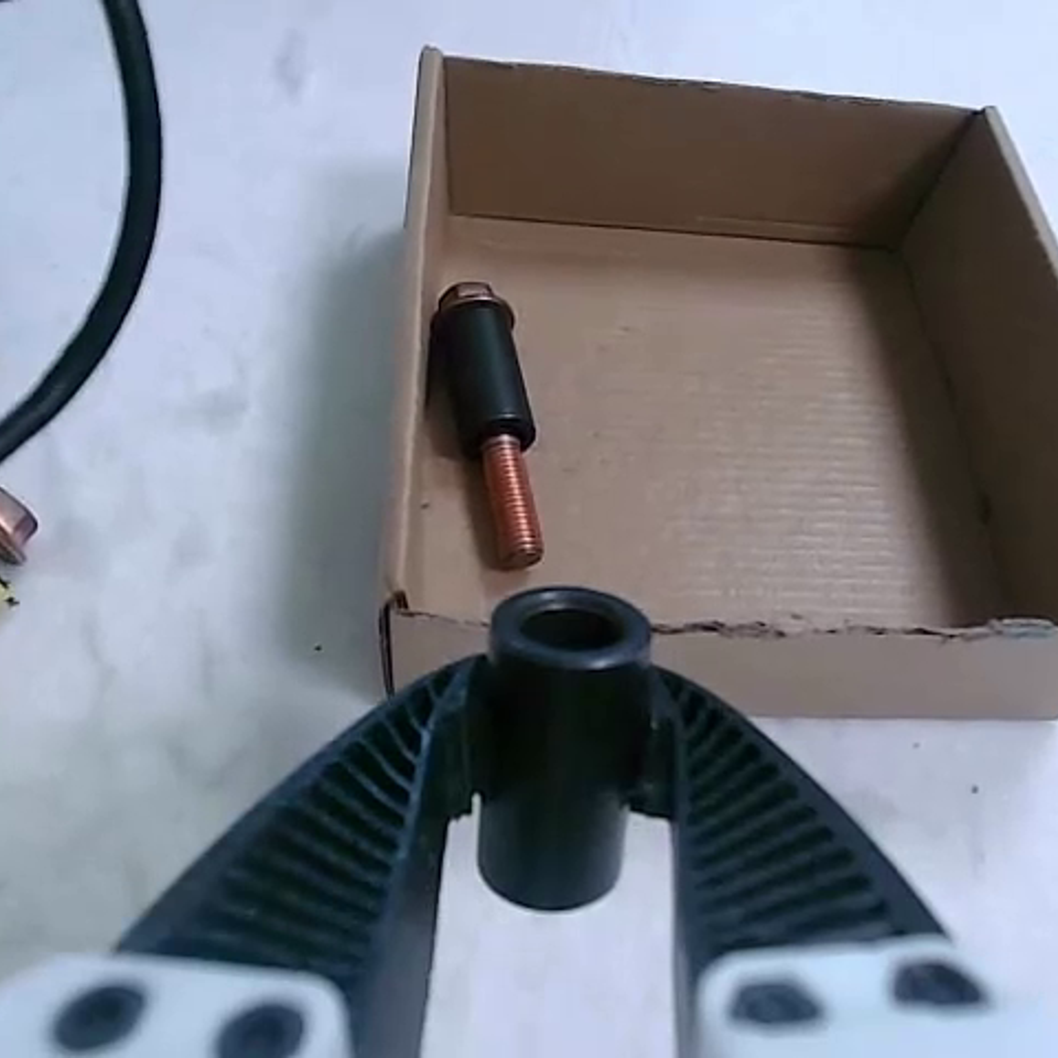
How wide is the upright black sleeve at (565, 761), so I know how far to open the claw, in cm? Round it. approx. 2 centimetres
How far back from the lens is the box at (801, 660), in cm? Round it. approx. 20 centimetres
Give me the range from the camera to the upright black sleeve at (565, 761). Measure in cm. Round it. approx. 13 centimetres
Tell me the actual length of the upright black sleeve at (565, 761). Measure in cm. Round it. approx. 4 centimetres
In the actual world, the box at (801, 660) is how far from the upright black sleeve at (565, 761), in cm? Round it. approx. 8 centimetres
